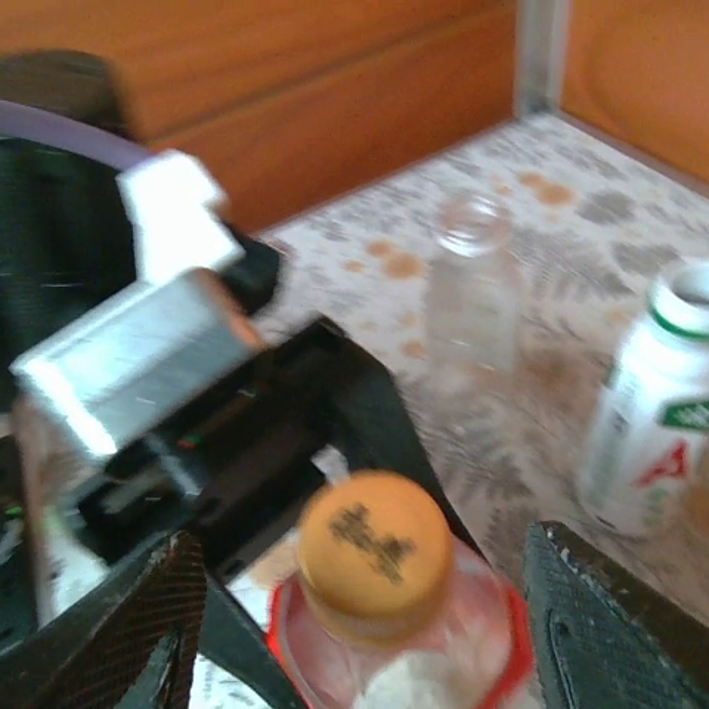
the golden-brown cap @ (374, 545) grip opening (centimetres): 3
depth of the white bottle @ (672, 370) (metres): 0.27
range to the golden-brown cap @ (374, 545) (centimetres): 10
